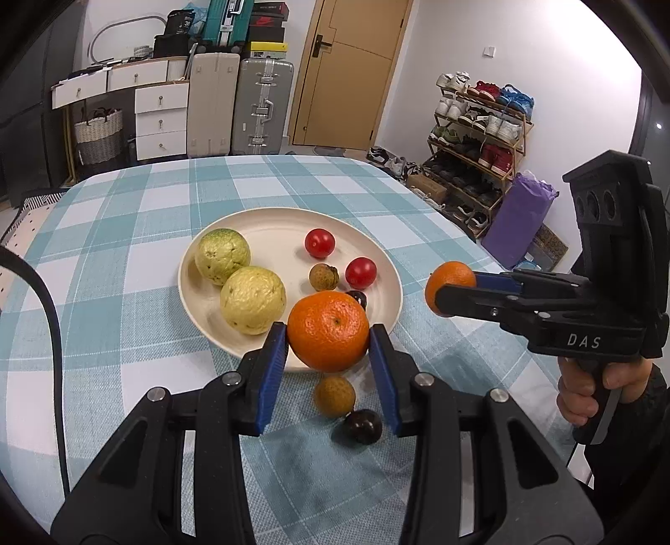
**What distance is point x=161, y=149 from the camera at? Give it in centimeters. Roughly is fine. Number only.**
138

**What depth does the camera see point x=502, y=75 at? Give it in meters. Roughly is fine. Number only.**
1.25

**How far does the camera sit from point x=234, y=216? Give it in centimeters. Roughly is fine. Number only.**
29

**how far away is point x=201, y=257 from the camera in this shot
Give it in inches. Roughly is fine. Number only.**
8

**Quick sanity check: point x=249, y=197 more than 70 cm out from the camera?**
Nope.

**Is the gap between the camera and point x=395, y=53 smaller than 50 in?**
Nope.

